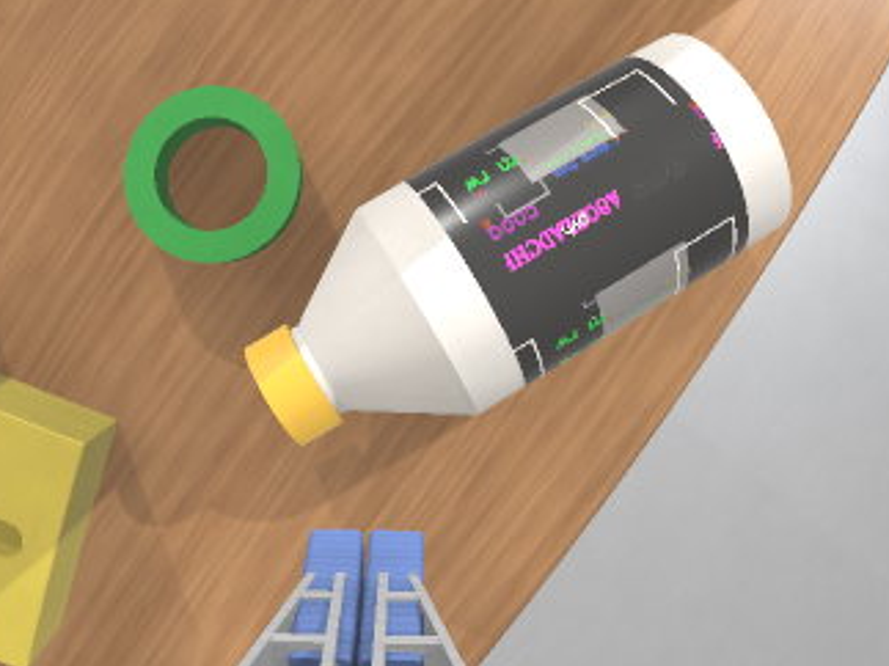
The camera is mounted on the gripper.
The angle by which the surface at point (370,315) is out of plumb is 53°.
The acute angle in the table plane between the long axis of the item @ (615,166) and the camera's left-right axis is 30°.
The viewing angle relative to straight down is 8°.
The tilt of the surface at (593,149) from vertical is 62°.
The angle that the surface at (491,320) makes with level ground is 14°.
